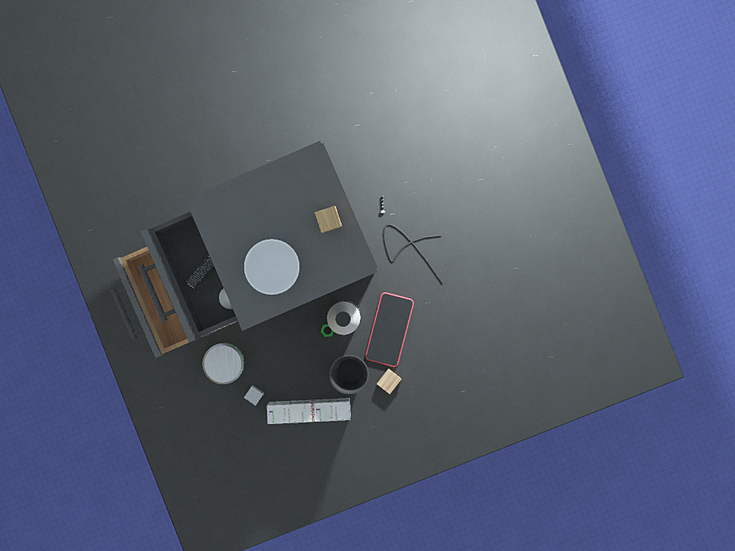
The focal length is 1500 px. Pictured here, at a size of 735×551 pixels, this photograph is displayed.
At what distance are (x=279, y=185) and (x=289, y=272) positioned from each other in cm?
15.0

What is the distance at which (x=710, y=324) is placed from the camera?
13.193 feet

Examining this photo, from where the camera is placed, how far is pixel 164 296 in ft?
9.903

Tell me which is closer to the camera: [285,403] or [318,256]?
[318,256]

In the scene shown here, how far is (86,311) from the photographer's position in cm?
402.2

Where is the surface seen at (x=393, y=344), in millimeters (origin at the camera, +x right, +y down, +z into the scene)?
(55, 145, 3142)

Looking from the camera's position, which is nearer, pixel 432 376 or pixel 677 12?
pixel 432 376

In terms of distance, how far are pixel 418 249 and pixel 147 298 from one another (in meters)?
0.575

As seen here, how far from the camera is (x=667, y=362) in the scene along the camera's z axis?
10.334 ft

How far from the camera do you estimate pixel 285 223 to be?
2.554 metres

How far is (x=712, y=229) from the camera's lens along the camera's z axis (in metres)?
4.020

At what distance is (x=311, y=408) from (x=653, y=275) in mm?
1326

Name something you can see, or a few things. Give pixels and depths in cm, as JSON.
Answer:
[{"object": "bowl", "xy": [271, 266], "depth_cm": 255.0}, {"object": "cup", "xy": [349, 374], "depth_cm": 314.6}]

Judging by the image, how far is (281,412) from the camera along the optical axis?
10.058 feet

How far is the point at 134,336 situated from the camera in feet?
9.725

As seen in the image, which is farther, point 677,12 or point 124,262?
point 677,12

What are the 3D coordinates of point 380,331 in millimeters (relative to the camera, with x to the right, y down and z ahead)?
(28, 118, 3142)

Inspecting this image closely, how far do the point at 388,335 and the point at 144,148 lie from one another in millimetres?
645
